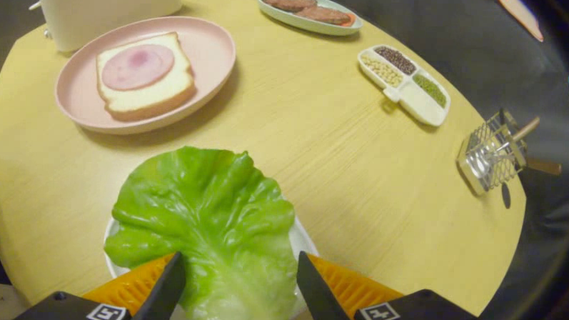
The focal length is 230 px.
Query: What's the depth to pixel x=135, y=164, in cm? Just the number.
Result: 16.6
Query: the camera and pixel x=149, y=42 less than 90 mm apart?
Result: no
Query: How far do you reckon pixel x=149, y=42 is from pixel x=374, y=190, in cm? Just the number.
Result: 31.0
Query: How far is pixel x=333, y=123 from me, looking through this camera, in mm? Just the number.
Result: 244
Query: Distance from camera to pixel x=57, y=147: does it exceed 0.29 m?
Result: no
